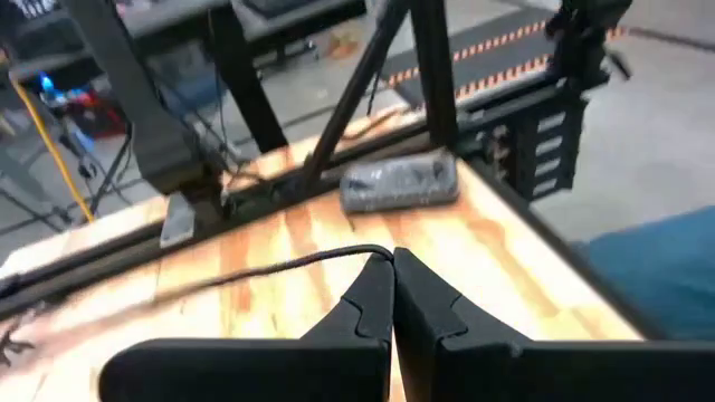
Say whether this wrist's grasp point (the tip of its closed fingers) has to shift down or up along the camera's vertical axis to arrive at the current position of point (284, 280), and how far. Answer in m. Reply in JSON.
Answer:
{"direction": "down", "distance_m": 0.076}

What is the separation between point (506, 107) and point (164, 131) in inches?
19.53

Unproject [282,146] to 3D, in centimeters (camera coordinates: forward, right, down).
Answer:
(97.8, -21.1, -15.5)

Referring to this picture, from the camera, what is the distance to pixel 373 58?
465 mm

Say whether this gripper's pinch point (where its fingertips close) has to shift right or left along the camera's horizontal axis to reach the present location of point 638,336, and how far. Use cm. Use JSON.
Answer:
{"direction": "right", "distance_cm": 22.3}

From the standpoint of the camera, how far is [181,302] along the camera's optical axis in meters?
0.466

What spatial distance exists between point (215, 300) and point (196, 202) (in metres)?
0.146

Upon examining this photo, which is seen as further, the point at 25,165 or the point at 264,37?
the point at 25,165

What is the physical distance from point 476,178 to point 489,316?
460 millimetres

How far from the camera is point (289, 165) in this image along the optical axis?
64.5 centimetres

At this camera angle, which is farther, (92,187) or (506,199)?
(92,187)

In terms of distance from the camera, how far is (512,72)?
2.247m

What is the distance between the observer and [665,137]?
5.085 ft

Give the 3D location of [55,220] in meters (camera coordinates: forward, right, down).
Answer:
(2.393, -2.042, 0.109)

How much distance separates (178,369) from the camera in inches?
1.33

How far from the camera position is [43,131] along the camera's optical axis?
82.7 cm

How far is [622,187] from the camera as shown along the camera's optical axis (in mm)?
1409

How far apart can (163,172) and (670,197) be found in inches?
64.54

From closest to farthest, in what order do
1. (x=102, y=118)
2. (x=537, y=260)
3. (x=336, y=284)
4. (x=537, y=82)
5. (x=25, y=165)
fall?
1. (x=537, y=260)
2. (x=336, y=284)
3. (x=537, y=82)
4. (x=25, y=165)
5. (x=102, y=118)

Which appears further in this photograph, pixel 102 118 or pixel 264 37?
pixel 102 118

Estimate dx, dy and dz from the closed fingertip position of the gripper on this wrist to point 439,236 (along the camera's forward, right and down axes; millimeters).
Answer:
(330, 86, 20)

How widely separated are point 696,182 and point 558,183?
3.663 feet

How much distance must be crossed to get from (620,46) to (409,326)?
9.491ft

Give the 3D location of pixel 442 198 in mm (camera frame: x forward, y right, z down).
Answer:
(467, 106, -8)

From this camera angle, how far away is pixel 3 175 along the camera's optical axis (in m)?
2.197

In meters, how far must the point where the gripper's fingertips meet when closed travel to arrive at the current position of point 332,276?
0.335

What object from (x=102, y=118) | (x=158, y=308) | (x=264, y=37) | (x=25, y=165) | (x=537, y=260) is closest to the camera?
(x=537, y=260)
